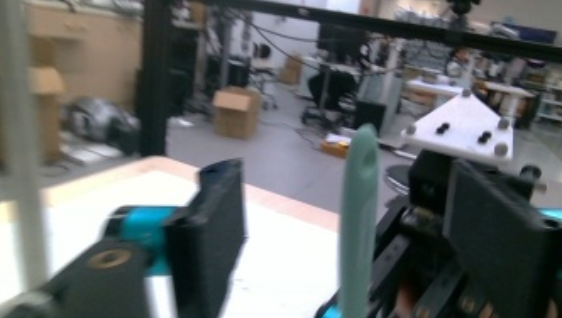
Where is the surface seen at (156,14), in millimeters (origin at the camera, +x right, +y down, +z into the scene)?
(-436, -512, 1351)

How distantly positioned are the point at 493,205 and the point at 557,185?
3822mm

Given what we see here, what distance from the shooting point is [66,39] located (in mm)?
2559

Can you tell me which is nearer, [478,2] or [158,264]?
[158,264]

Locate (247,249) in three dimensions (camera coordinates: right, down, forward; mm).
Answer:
(-43, 122, 495)

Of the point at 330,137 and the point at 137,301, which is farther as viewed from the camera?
the point at 330,137

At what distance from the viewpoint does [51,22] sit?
2438 millimetres

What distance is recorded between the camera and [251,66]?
12.527 feet

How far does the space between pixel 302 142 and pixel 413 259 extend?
3.029 meters

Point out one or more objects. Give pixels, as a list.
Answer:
- handle (358, 246)

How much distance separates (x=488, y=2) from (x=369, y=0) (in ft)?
4.971

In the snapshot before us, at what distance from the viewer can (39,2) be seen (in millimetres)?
2401

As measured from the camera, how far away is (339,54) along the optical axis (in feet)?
12.134

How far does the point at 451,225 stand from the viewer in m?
0.097

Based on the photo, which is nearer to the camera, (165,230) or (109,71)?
(165,230)

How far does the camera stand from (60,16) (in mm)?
2473

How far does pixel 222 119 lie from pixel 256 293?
8.753ft

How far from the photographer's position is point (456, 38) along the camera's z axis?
3.069 feet
